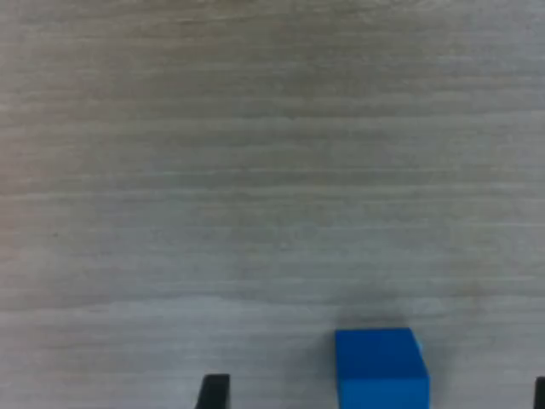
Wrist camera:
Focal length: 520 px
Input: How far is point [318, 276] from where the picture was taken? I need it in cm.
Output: ~16.9 cm
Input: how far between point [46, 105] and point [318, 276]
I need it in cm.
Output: ~9.7 cm
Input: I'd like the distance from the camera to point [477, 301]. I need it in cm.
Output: ~17.0 cm
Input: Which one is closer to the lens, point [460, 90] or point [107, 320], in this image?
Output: point [460, 90]
